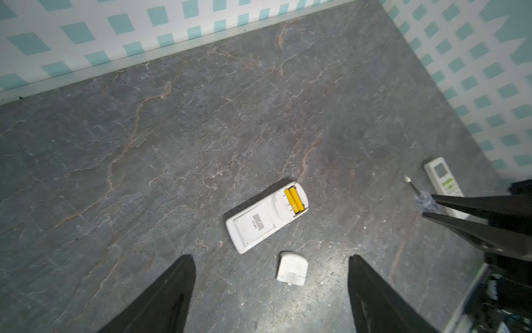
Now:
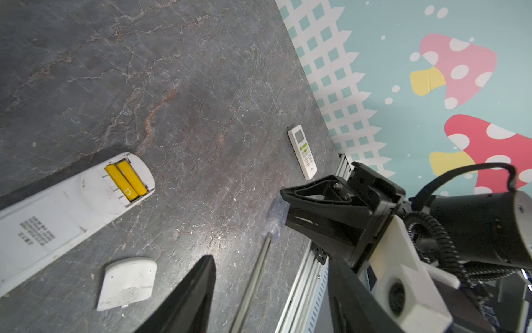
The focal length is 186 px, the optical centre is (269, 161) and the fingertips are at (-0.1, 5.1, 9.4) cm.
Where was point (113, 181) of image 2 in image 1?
[287, 199]
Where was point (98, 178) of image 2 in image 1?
[281, 197]
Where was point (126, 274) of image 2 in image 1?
[291, 262]
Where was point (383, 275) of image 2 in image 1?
out of view
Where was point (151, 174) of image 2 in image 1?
[306, 197]
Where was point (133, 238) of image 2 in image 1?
[294, 239]
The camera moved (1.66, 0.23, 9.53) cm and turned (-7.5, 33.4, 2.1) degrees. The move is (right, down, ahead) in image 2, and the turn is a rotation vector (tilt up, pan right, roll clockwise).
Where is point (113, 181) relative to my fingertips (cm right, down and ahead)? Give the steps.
Same point in image 1: (287, 199)
Lens distortion: small
Corrected for the turn = (287, 199) rotated by (7.5, -33.4, -2.1) degrees = (172, 178)
Disparity in x = 172 - 113 = 59 px
Pixels from centre = 172 - 269 = -97 px
Depth = (focal length * move right - pixels from centre * move ahead) / disparity = (186 * 1.66 - (-97) * 9.53) / 59 = (308.76 - (-924.41)) / 59 = 1233.17 / 59 = 20.9 cm
Right of the camera = (x - centre x) * depth / focal length = (113 - 269) * 20.9 / 186 = -17.5 cm
Down from the camera = (y - centre y) * depth / focal length = (181 - 161) * 20.9 / 186 = 2.2 cm
Offset = (right, down, depth) - fingertips = (-17.5, 2.2, 20.9) - (-0.1, 5.1, 9.4) = (-17.4, -2.9, 11.5) cm
If I closed now, would that point be between the fingertips? no
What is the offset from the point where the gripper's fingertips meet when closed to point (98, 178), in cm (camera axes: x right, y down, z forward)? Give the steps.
Same point in image 1: (281, 197)
Lens distortion: small
Corrected for the turn = (281, 197) rotated by (7.5, -33.4, -2.1) degrees = (165, 177)
Disparity in x = 165 - 98 = 67 px
Pixels from centre = 165 - 269 = -104 px
Depth = (focal length * move right - pixels from centre * move ahead) / disparity = (186 * 1.66 - (-104) * 9.53) / 67 = (308.76 - (-991.12)) / 67 = 1299.88 / 67 = 19.4 cm
Right of the camera = (x - centre x) * depth / focal length = (98 - 269) * 19.4 / 186 = -17.8 cm
Down from the camera = (y - centre y) * depth / focal length = (178 - 161) * 19.4 / 186 = 1.8 cm
Offset = (right, down, depth) - fingertips = (-17.8, 1.8, 19.4) - (-0.1, 5.1, 9.4) = (-17.7, -3.3, 10.0) cm
If I closed now, would that point be between the fingertips? no
